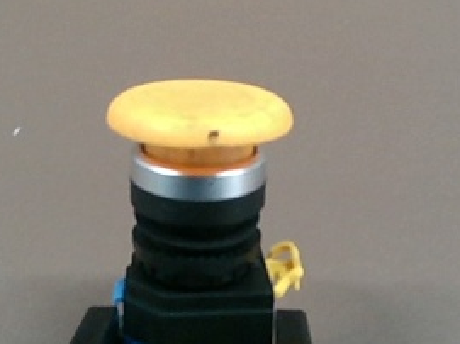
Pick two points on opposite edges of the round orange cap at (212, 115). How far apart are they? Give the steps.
True size ≈ 3.8 cm
Endpoints: (106, 113), (292, 117)
Size in pixels = √((292 - 106)² + (117 - 113)²) = 186 px
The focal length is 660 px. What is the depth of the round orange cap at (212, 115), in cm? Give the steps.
Distance = focal length · true size / size in pixels = 660 · 3.8 / 186 = 13.5 cm
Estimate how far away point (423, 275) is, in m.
0.204
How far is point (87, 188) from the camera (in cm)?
22.4
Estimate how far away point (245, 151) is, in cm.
13.4
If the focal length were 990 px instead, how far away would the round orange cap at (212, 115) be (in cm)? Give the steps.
Distance = focal length · true size / size in pixels = 990 · 3.8 / 186 = 20.2 cm
